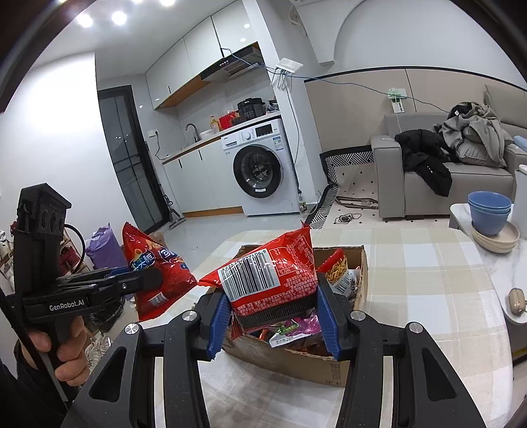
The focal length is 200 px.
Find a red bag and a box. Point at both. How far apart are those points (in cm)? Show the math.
Red bag: at (275, 274), depth ≈ 10.2 cm
Box: at (304, 366), depth ≈ 18.0 cm
Offset across the image ≈ 13.0 cm
Depth offset = 18.0 - 10.2 = 7.8 cm
Total distance = sqrt(offset across the image^2 + depth offset^2) = sqrt(13.0^2 + 7.8^2) = 15.2 cm
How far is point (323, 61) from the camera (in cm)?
150.8
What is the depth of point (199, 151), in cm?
217.9
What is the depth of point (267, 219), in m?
2.186
